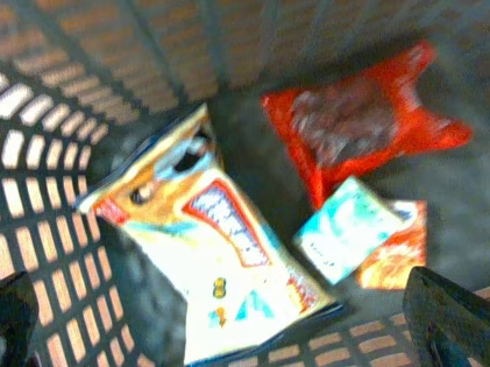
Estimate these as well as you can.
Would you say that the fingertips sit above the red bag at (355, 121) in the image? No.
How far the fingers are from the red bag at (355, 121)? Around 0.237 meters, I'd say.
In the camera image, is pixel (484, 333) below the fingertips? Yes.
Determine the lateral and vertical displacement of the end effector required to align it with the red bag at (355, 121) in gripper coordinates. It's 0.104 meters to the right and 0.034 meters down in the gripper's frame.
